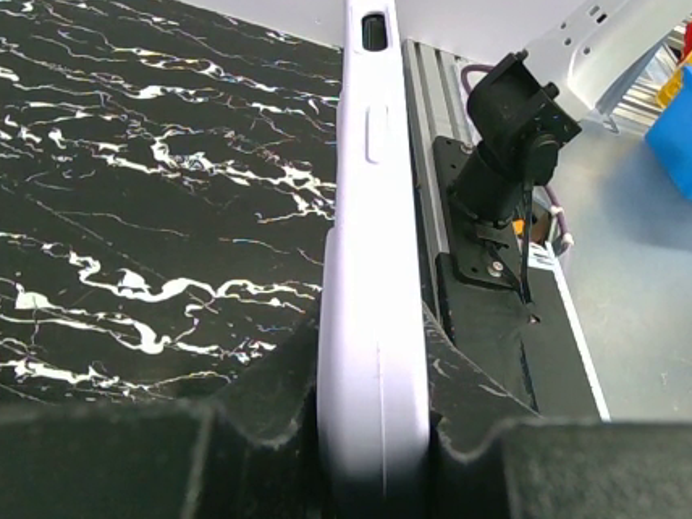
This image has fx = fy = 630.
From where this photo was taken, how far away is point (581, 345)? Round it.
0.53m from the camera.
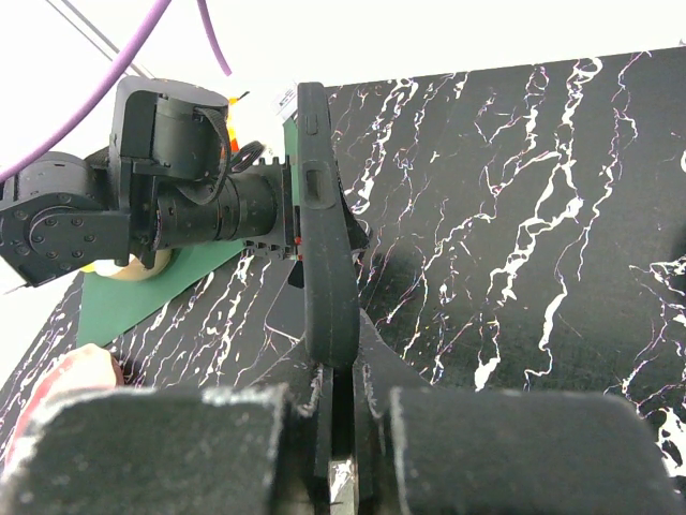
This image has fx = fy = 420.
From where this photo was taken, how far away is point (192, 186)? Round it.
0.30m from the camera.
